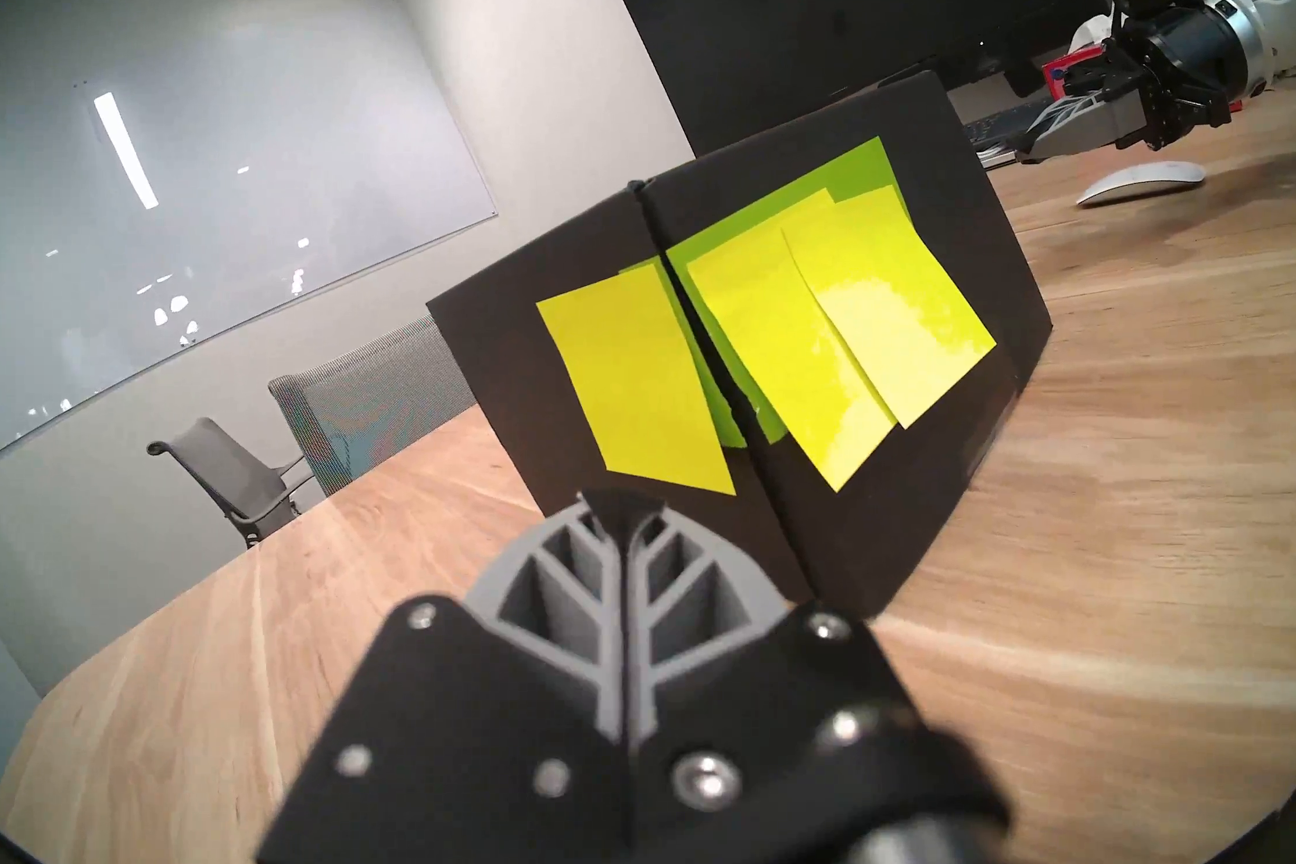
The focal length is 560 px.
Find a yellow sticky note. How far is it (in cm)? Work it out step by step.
Pixel: (616, 330)
Edges: (595, 283), (673, 482)
Size in the image = √((673 - 595)² + (482 - 283)²) = 214 px
True size ≈ 7.8 cm
Depth = focal length × true size / size in the image = 560 × 7.8 / 214 = 20.4 cm
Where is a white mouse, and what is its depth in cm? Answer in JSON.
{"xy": [1148, 178], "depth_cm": 38.5}
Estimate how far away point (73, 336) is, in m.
1.772
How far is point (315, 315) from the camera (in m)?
2.290
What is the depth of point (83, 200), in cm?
180.5
